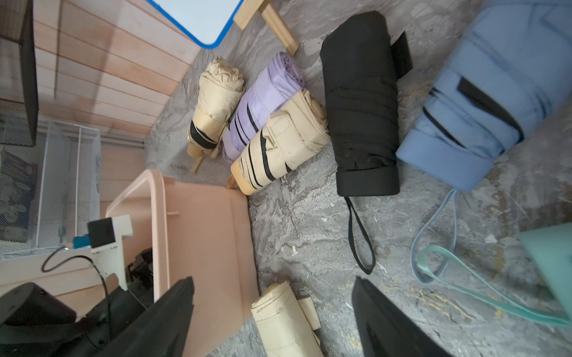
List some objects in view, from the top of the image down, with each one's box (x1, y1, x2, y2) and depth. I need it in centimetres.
- small whiteboard: [147, 0, 244, 49], 23.7 cm
- black folded umbrella: [320, 12, 412, 274], 17.5 cm
- purple folded umbrella: [222, 52, 304, 161], 23.1 cm
- beige folded umbrella: [187, 57, 244, 158], 31.0 cm
- beige folded umbrella: [231, 88, 330, 195], 21.9 cm
- beige folded umbrella: [251, 281, 323, 357], 21.5 cm

